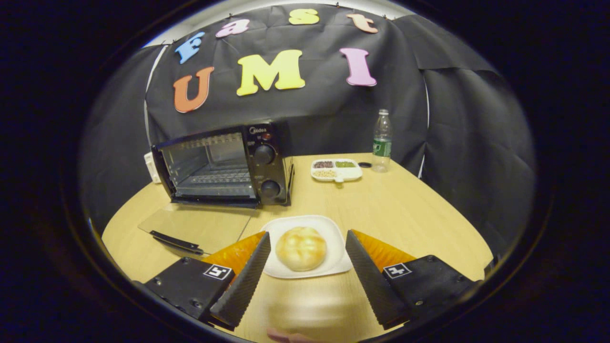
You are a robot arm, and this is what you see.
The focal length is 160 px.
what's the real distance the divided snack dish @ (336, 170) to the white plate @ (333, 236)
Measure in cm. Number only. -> 26.3
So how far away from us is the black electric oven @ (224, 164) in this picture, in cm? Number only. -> 45.7
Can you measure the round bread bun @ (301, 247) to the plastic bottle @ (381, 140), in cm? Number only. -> 39.9
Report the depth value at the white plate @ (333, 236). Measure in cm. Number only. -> 23.1
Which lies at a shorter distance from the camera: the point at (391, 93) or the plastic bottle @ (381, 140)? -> plastic bottle @ (381, 140)
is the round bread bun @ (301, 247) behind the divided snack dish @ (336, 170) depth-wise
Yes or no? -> no
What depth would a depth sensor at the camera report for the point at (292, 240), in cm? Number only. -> 18.2
